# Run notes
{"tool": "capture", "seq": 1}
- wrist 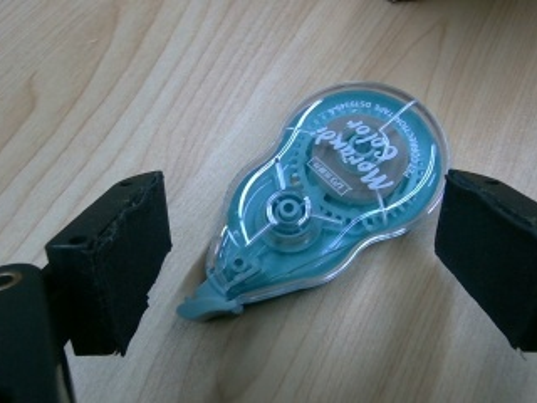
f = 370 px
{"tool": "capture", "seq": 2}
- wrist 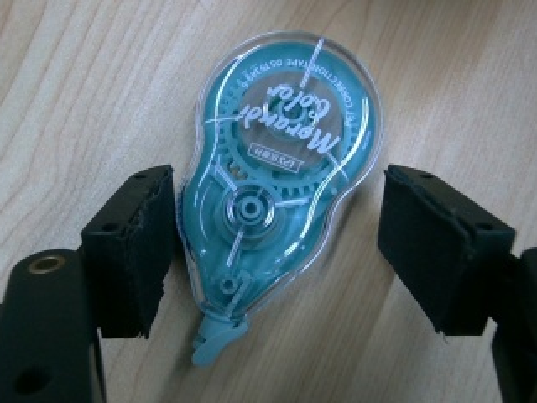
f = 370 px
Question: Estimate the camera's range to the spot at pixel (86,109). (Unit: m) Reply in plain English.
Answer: In this image, the depth of the spot at pixel (86,109) is roughly 0.111 metres.

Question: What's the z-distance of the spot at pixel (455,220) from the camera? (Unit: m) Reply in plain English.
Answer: The range from the camera to the spot at pixel (455,220) is 0.070 metres.

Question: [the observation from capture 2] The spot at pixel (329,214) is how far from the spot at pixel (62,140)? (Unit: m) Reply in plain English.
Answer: The straight-line distance between the spot at pixel (62,140) and the spot at pixel (329,214) is 0.083 metres.

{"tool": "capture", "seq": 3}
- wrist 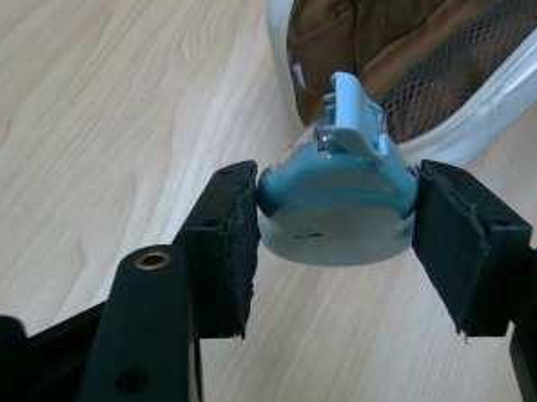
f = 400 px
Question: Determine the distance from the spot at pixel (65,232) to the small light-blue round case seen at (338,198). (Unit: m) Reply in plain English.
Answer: The small light-blue round case seen at (338,198) lies at a distance from the spot at pixel (65,232) of about 0.199 metres.

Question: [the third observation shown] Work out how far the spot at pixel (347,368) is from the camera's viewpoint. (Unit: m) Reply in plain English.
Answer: Measured from the camera, the spot at pixel (347,368) is 0.195 metres away.

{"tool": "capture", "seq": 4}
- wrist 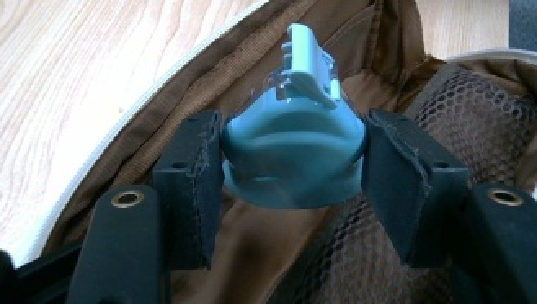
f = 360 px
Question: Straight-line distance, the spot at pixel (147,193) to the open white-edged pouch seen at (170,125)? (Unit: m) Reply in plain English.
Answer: The actual distance between the spot at pixel (147,193) and the open white-edged pouch seen at (170,125) is close to 0.029 metres.

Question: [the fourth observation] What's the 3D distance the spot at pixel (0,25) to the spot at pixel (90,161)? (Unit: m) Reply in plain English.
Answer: The straight-line distance between the spot at pixel (0,25) and the spot at pixel (90,161) is 0.222 metres.

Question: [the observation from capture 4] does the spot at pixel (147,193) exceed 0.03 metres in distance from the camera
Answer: Yep

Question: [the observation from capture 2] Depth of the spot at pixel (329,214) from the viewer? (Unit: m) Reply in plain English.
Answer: The spot at pixel (329,214) appears at a camera distance of 0.092 metres.

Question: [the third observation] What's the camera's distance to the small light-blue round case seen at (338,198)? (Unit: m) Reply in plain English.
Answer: Along the camera's viewing axis, the small light-blue round case seen at (338,198) is 0.098 metres out.

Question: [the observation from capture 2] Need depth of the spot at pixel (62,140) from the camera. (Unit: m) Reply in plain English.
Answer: Seen from the camera, the spot at pixel (62,140) lies at a depth of 0.109 metres.

